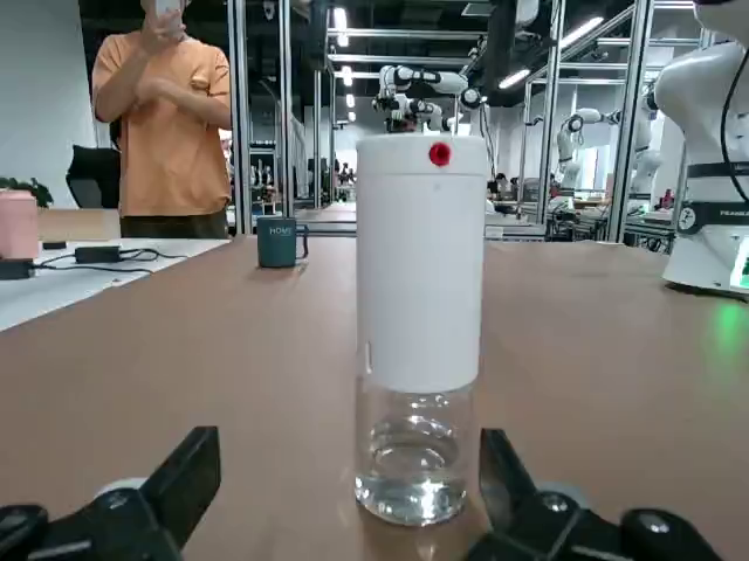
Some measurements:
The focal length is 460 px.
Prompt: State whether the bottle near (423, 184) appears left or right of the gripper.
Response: Right, that's it.

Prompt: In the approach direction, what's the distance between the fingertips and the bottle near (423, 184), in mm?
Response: Still 40 mm.

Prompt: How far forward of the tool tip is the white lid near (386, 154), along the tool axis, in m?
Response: The white lid near (386, 154) is 0.043 m ahead.

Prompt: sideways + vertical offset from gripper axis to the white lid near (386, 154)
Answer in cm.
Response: The gripper should go 1.2 cm right and 10.0 cm up.

